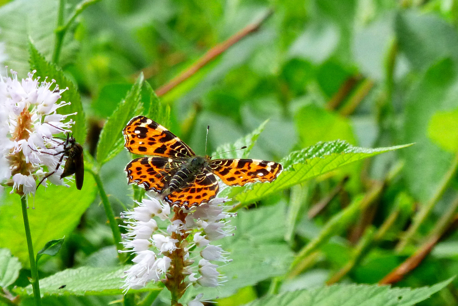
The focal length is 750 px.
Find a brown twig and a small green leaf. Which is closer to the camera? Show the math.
Brown twig: pixel (211, 55), depth: about 29.5 cm
Small green leaf: pixel (308, 168), depth: about 16.1 cm
Comparison: 16.1 < 29.5
Closer to the camera: small green leaf
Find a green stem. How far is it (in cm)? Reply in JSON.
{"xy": [110, 215], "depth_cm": 16.5}
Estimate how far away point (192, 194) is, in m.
0.16
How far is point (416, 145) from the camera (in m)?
0.27
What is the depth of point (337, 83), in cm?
36.7
